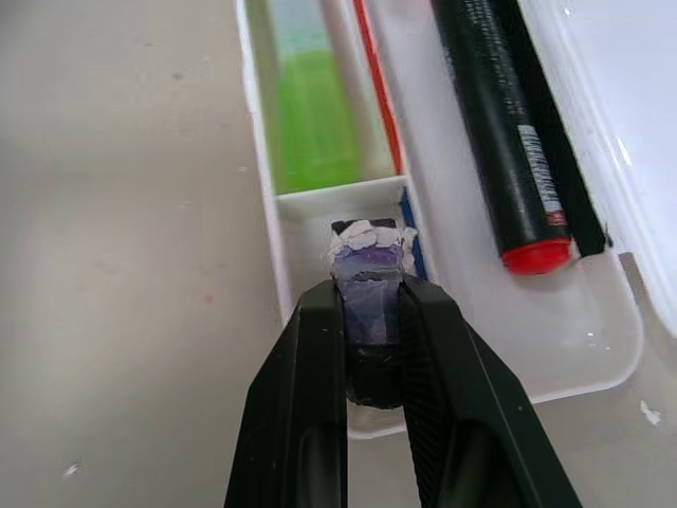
**Question:** The surface at <582, 108> — depth?
[A] 0.026 meters [B] 0.126 meters [C] 0.012 meters [D] 0.058 meters
**Answer:** [B]

**Question:** Is it the case that the surface at <620, 423> lies farther from the camera than the surface at <229, 129>?
[A] No [B] Yes
**Answer:** [A]

**Question:** Estimate the distance between the camera and the surface at <595, 132>.
[A] 0.082 meters [B] 0.054 meters [C] 0.124 meters
**Answer:** [C]

**Question:** what depth is the surface at <302, 207> at
[A] 0.258 meters [B] 0.124 meters
**Answer:** [B]

**Question:** The surface at <302, 207> and the surface at <582, 108>: distance?
[A] 0.090 meters [B] 0.176 meters [C] 0.344 meters [D] 0.046 meters
**Answer:** [A]

**Question:** So how far away from us is the surface at <49, 153> in this picture?
[A] 0.036 meters [B] 0.070 meters [C] 0.138 meters [D] 0.272 meters
**Answer:** [C]

